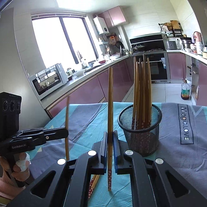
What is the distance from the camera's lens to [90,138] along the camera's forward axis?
12.17 inches

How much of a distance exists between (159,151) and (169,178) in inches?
6.82

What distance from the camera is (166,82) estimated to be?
1960mm

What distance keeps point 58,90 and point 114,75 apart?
1.008 meters

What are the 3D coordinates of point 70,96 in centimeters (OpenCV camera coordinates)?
(-30.2, -6.9, 86.3)

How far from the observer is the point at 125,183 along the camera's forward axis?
0.149 metres

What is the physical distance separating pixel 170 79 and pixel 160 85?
1.076ft

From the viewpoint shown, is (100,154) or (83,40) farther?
(83,40)

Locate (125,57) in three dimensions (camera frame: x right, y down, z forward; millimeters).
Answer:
(485, -1055, 1984)

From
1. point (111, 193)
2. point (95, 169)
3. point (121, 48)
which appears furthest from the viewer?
point (121, 48)

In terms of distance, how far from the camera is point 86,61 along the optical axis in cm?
172.1

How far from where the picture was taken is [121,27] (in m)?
2.144

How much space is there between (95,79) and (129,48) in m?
1.940

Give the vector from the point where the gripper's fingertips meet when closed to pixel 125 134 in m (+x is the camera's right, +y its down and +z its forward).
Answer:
(0.036, 0.018, 0.064)

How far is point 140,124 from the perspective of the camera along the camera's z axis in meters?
0.203

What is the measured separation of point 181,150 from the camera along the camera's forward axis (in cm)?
15.2

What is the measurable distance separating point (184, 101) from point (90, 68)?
1.708 m

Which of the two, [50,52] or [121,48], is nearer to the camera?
[50,52]

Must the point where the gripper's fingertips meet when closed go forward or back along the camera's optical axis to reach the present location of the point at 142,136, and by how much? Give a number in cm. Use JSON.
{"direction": "forward", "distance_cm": 3.1}

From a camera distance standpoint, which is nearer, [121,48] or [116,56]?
[116,56]

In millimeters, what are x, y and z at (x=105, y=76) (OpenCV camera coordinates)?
(23, -384, 1338)

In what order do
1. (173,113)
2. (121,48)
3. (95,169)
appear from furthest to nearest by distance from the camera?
(121,48)
(173,113)
(95,169)

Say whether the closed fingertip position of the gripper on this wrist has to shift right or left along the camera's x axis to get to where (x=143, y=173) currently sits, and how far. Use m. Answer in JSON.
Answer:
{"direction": "right", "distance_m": 0.017}

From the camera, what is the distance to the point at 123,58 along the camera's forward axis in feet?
6.112

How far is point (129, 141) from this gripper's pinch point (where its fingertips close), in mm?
83

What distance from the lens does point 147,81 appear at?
19.9 cm

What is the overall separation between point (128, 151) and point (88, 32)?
8.918 ft
